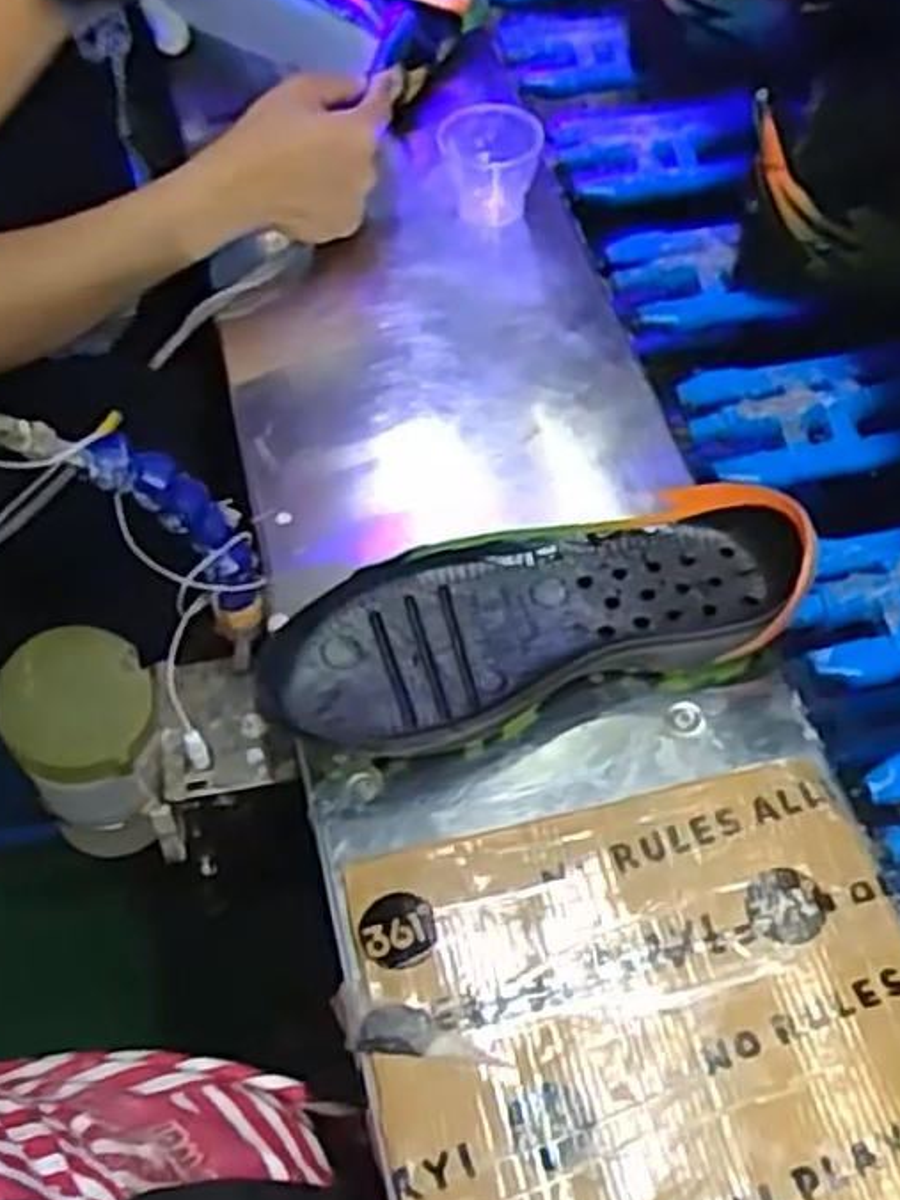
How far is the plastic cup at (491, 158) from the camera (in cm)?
74.7
